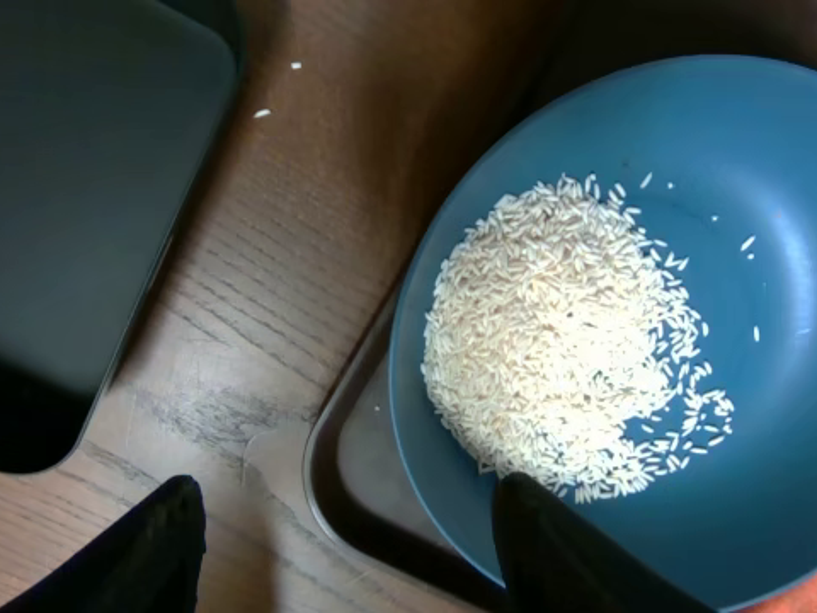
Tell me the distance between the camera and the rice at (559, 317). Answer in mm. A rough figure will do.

about 223 mm

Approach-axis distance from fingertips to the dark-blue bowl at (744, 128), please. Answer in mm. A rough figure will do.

about 134 mm

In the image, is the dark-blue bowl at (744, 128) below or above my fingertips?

above

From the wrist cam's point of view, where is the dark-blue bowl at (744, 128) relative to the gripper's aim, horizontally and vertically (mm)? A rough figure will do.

right 142 mm, up 43 mm

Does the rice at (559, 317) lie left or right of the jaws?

right

